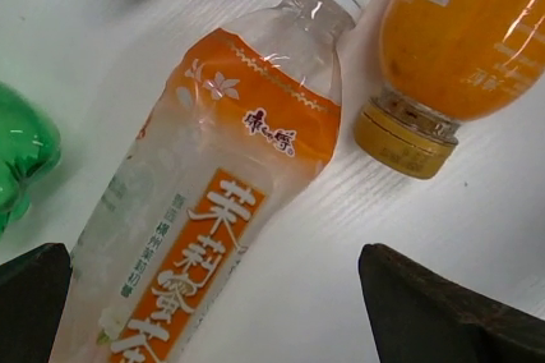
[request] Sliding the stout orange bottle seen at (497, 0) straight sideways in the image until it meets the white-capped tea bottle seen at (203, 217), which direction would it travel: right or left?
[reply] left
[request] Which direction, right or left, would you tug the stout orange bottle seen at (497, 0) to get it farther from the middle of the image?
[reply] right
